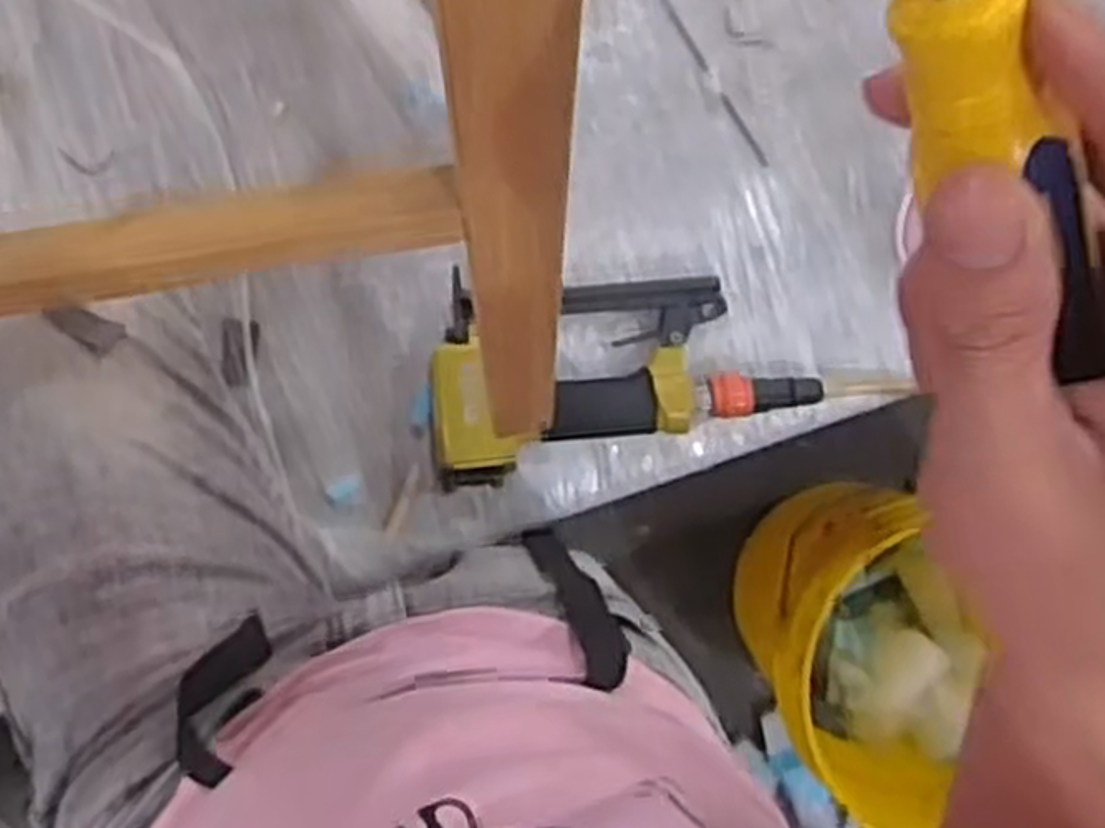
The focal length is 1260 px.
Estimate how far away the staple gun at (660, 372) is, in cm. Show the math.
Edge pixels: (429, 381), (823, 381)
Real size ≈ 26.1 cm
Size in pixels = 823 - 429 = 394 px
Distance = focal length * real size / size in pixels = 1260 * 26.1 / 394 = 83.5 cm
